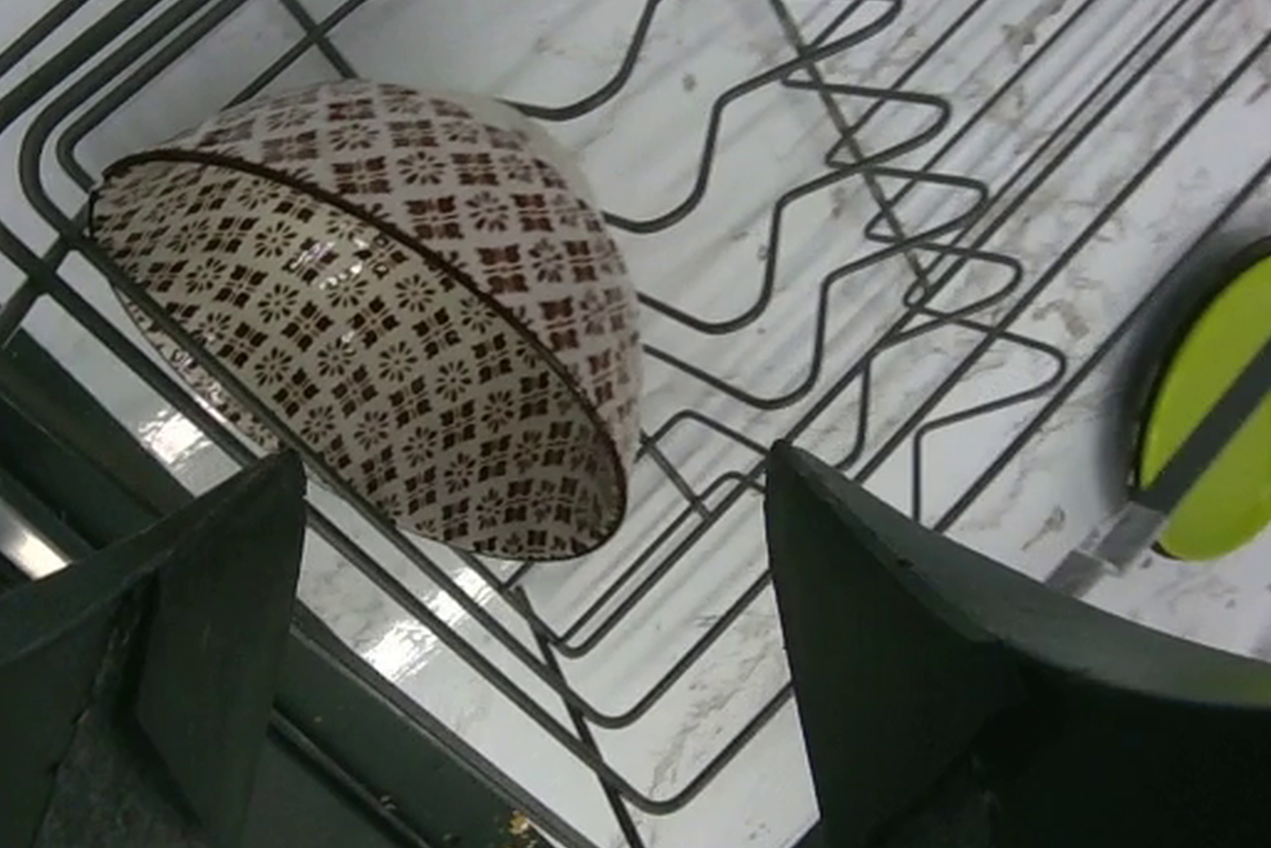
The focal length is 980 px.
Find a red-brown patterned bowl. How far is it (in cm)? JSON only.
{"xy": [419, 303], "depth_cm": 23.8}
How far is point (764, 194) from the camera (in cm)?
31.7
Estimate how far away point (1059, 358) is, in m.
0.409
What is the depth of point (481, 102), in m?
0.180
